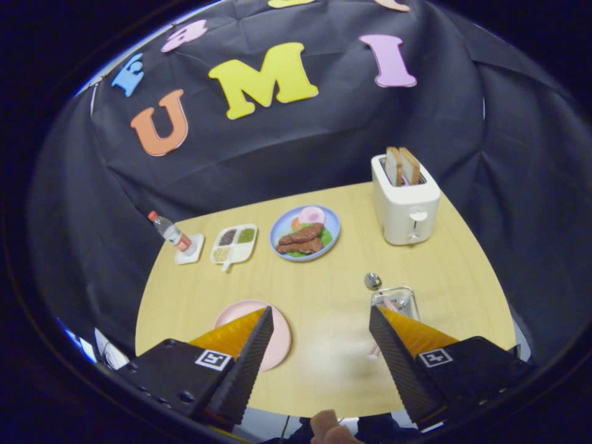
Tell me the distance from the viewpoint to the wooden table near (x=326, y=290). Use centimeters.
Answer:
41.8
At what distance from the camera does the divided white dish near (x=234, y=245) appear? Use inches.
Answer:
23.3
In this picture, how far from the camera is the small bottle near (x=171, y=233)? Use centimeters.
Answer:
55.0
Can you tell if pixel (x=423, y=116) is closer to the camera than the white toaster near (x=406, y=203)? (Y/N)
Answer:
N
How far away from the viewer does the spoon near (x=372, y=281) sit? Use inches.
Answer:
15.3
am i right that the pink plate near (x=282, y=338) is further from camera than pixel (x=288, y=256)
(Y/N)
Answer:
N
